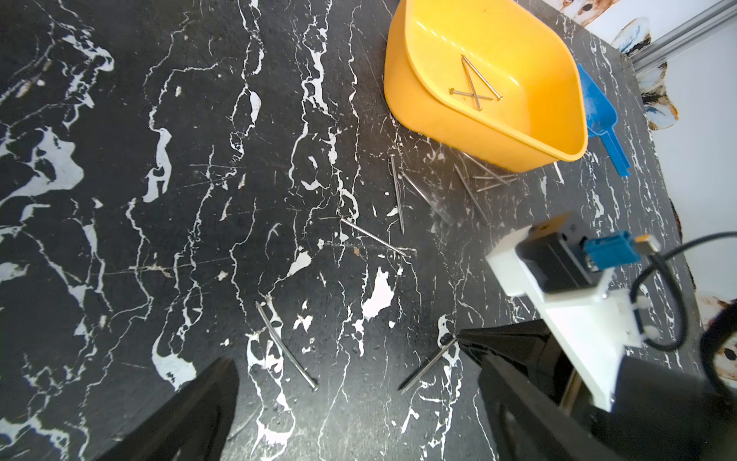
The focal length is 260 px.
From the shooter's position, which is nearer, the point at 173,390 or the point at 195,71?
the point at 173,390

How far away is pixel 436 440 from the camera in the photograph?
217mm

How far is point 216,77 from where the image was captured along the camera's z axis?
207 millimetres

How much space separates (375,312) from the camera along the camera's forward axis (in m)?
0.218

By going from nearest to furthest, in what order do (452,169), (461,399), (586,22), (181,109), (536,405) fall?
(536,405) → (181,109) → (461,399) → (452,169) → (586,22)

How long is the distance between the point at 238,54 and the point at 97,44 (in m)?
0.091

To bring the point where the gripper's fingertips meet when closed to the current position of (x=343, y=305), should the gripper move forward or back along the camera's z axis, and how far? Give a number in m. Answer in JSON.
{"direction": "forward", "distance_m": 0.114}

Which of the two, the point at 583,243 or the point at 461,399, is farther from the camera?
the point at 461,399

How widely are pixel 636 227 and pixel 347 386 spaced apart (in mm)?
526

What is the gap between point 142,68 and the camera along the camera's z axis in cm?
18.7

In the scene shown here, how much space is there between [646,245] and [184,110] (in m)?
0.286

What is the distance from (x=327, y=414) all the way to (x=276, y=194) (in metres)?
0.160

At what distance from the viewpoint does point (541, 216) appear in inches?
13.03

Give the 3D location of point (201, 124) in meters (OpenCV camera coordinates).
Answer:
(-0.120, -0.071, 0.195)

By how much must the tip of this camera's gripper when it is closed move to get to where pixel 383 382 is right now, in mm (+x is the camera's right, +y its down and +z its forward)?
(19, 70, 114)

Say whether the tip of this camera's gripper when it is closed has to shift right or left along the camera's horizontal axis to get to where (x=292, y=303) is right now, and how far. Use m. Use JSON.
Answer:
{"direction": "left", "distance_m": 0.051}

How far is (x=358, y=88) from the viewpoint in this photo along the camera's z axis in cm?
25.9

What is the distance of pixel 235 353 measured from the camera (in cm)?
17.4

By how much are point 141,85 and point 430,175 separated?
252 millimetres

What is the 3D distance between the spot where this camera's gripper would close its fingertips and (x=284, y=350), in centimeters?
10.8

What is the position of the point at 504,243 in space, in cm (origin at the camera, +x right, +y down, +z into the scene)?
(9.6, 1.1, 17.0)

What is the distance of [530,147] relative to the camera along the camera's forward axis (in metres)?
0.253

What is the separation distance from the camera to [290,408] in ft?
0.591

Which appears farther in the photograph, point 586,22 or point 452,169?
point 586,22

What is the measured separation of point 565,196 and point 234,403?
44.1cm

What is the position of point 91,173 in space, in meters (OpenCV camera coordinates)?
(-0.171, -0.031, 0.164)

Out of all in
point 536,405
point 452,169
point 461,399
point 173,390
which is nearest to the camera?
point 536,405
